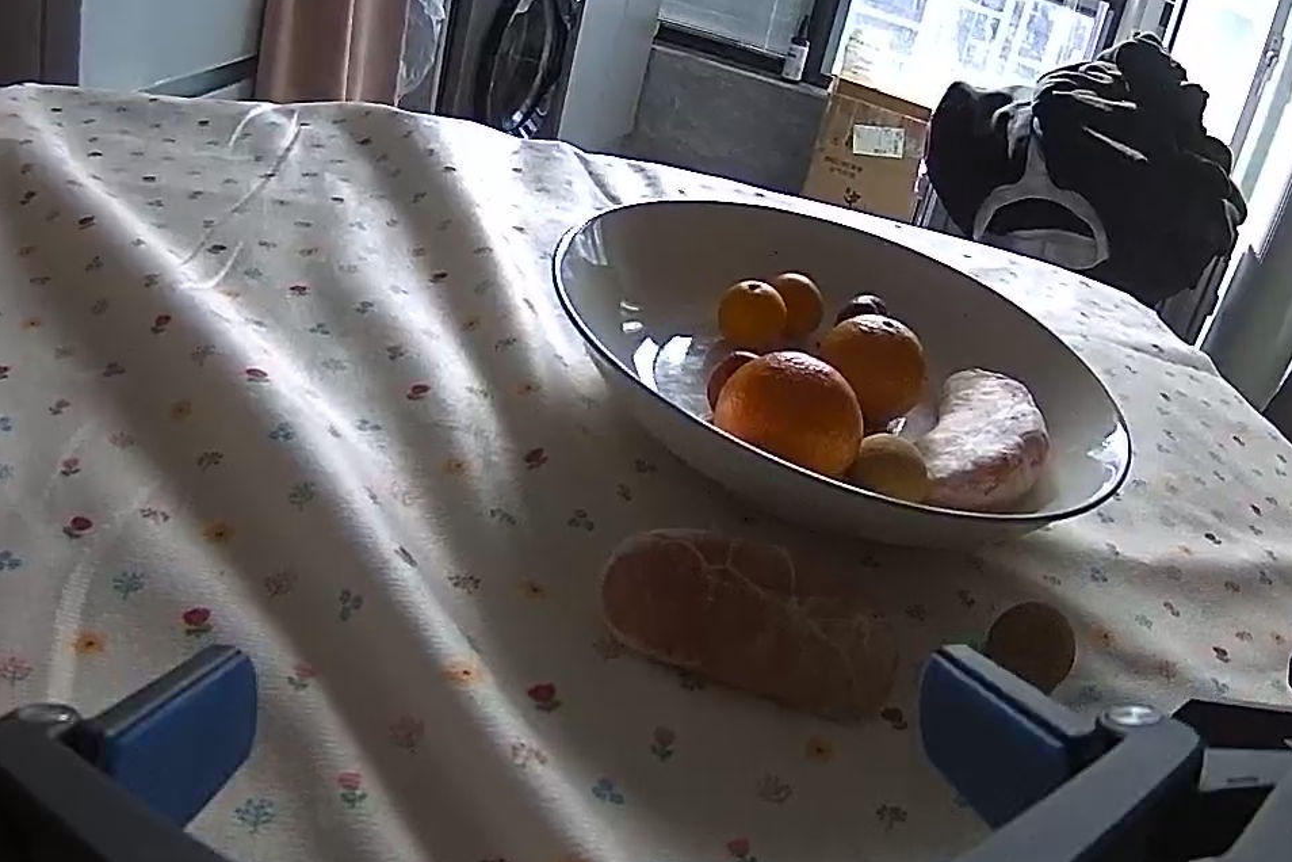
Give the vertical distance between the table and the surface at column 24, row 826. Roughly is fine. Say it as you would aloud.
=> Nine centimetres
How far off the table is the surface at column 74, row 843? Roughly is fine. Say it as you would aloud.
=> Ten centimetres
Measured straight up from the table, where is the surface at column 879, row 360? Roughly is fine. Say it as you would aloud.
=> Three centimetres
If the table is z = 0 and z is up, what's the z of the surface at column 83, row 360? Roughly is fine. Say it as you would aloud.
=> Zero centimetres
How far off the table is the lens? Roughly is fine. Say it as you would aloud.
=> Seventeen centimetres
